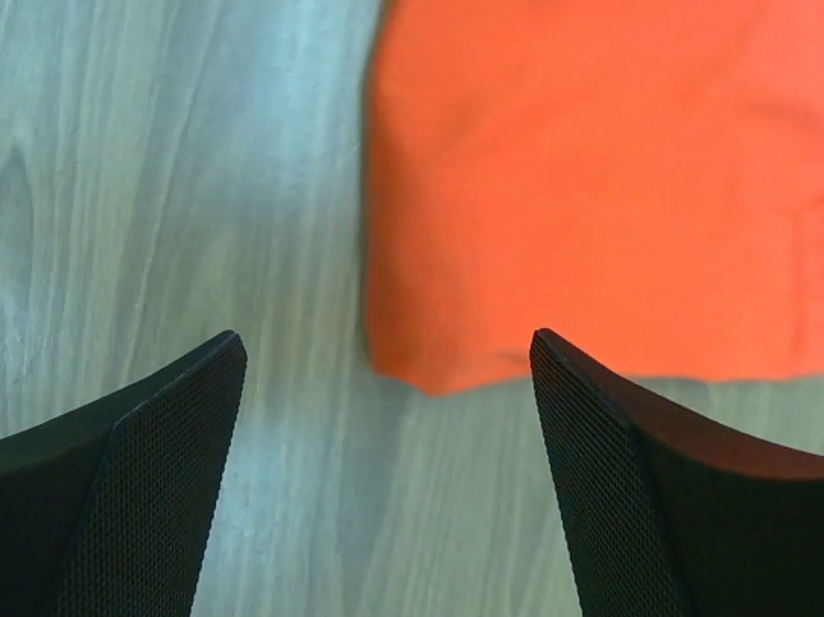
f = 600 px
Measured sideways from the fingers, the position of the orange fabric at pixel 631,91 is 10.0 cm to the right.
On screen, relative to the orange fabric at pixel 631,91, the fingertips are lower.
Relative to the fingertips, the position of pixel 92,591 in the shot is lower.
